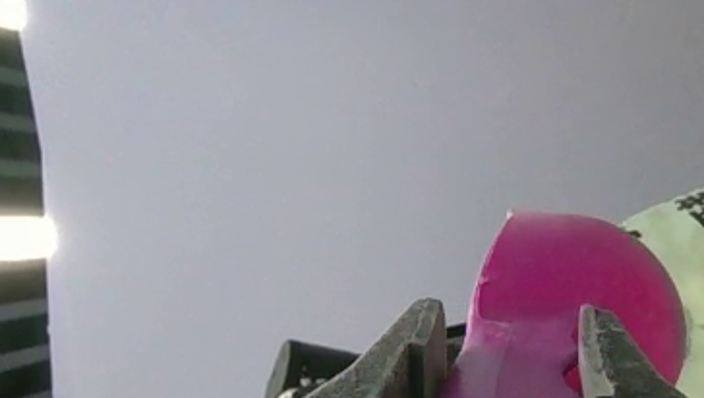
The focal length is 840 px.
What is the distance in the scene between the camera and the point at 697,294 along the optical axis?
272 millimetres

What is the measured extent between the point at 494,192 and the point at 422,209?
8.3cm

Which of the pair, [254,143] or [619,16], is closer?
[619,16]

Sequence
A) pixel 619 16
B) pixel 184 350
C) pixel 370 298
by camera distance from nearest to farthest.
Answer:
pixel 619 16 → pixel 370 298 → pixel 184 350

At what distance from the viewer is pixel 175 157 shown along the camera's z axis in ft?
3.380

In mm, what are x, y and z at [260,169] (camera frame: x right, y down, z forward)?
(-97, -34, 1001)

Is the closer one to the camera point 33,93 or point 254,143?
point 254,143

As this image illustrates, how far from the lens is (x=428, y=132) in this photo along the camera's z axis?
0.940 meters

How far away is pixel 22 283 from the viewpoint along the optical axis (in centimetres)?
284.5

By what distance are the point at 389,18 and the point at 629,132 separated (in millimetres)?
293

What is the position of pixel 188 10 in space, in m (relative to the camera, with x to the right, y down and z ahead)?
(-0.175, -0.212, 1.013)

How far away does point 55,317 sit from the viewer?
1.090m

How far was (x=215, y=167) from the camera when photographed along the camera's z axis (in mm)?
1017

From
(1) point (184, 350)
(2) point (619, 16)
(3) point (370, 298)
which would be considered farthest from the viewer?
(1) point (184, 350)

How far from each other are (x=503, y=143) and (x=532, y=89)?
6.7 cm

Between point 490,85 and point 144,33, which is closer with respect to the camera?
point 490,85

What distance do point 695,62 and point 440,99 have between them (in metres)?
0.282

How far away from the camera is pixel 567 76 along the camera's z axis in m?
0.890

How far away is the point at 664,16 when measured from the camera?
0.855 metres

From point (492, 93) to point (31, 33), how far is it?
1.763ft

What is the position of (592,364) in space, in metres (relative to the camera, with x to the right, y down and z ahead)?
(0.030, 0.021, 0.103)

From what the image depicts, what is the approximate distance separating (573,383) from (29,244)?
2.853 meters

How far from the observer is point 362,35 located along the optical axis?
0.955 m
